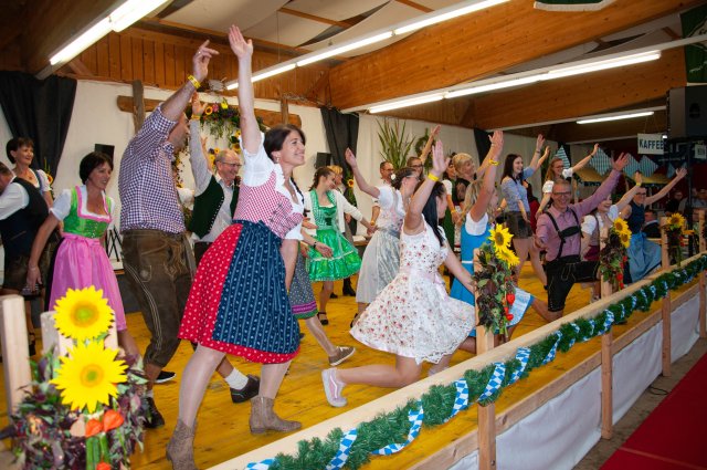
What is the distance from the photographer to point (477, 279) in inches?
91.3

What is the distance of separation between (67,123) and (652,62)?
9.92 metres

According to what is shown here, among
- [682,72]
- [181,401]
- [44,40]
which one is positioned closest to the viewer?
[181,401]

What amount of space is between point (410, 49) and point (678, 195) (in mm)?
7316

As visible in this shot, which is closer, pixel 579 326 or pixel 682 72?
pixel 579 326

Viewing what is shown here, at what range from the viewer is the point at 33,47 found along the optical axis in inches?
251

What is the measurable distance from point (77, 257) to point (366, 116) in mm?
8335

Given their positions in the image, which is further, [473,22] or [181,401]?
[473,22]

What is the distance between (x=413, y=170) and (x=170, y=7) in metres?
4.88

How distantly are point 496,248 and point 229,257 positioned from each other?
1.21m

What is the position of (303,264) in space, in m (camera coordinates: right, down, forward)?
(-0.35, 0.21, 3.80)

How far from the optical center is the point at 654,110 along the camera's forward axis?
1134 cm

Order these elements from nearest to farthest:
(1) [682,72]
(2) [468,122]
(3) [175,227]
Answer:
(3) [175,227] < (1) [682,72] < (2) [468,122]

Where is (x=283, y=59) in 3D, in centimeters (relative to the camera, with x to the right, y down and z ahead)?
(-123, -309, 951)

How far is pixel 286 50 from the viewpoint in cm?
937

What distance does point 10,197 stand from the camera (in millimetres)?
3953

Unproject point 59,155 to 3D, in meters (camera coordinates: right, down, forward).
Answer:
(-3.69, -1.00, 6.79)

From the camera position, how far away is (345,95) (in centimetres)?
997

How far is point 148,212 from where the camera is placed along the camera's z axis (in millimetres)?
2469

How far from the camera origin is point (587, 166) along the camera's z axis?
18.4 metres

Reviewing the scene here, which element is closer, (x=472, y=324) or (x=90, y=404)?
(x=90, y=404)

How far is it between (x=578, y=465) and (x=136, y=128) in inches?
268

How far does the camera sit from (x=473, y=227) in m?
3.58
